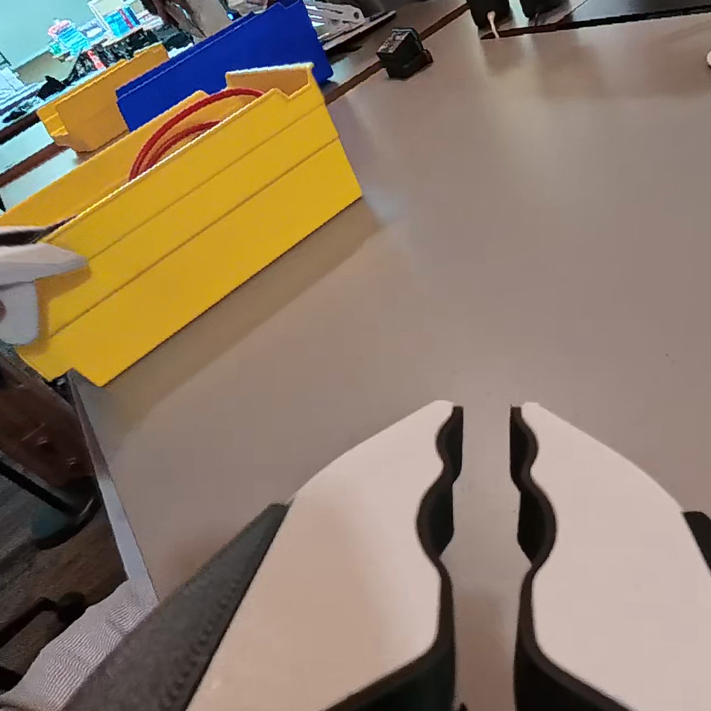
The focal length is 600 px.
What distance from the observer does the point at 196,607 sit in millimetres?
80

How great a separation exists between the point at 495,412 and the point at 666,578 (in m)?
0.195

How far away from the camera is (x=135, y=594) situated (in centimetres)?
41.4

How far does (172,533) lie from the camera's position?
0.322 meters

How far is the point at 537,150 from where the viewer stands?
0.458 metres

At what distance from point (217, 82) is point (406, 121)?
0.355m

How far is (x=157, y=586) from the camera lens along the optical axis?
0.295m

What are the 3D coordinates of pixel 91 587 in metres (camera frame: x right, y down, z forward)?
(-0.641, 0.601, 1.631)

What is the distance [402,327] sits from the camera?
1.191ft

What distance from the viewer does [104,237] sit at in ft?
1.567

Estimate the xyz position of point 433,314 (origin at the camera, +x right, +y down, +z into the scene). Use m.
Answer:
(0.049, -0.022, 0.357)

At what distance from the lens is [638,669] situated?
0.061m

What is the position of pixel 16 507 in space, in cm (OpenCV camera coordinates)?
(-106.6, 52.5, 220.9)

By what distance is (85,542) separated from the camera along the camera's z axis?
71.91 inches
